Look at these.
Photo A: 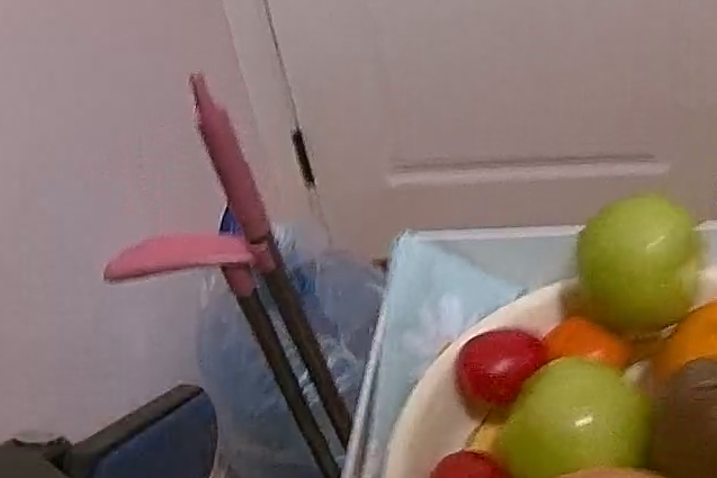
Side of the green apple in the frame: right.
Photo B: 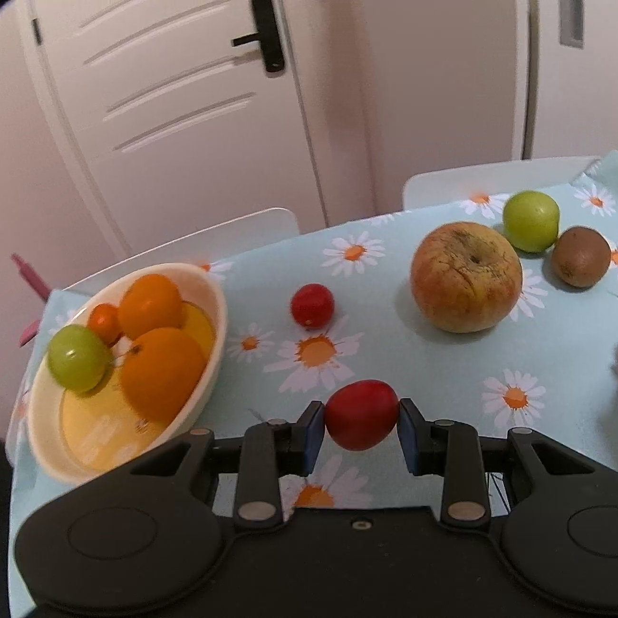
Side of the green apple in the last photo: left.
